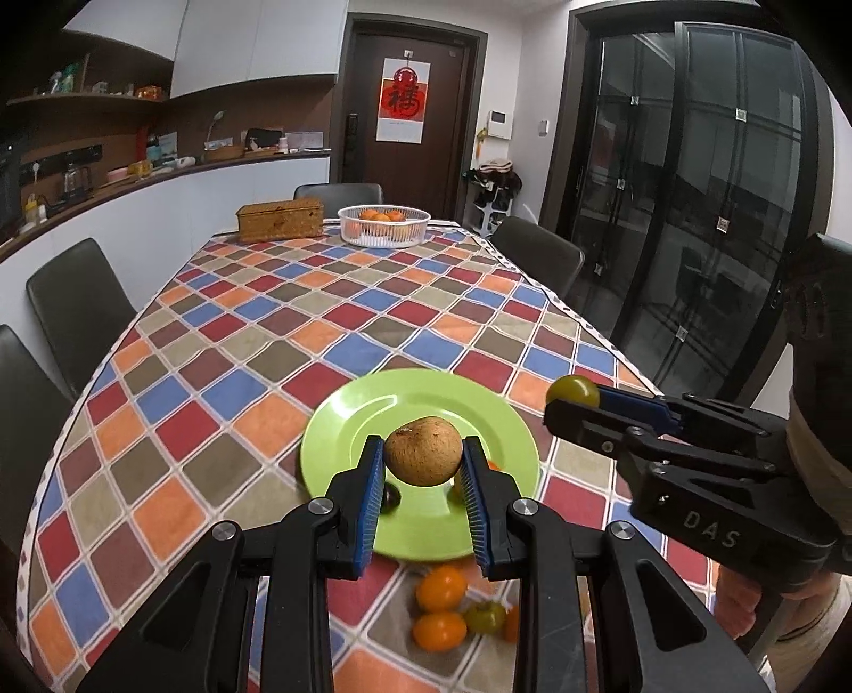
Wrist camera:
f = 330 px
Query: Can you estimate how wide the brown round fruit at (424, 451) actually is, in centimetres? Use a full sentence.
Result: The width across the brown round fruit at (424, 451) works out to 2.8 cm.
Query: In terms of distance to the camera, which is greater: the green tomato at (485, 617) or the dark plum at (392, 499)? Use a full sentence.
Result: When the green tomato at (485, 617) and the dark plum at (392, 499) are compared by camera distance, the farther is the dark plum.
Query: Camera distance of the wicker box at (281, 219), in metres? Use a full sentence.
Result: The distance between the lens and the wicker box at (281, 219) is 0.795 m.
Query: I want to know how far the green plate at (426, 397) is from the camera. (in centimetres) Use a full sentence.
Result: The estimated depth of the green plate at (426, 397) from the camera is 35.8 cm.
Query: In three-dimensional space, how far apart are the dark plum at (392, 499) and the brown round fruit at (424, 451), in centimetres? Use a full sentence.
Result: In the real scene, the dark plum at (392, 499) and the brown round fruit at (424, 451) are separated by 15.3 cm, point to point.
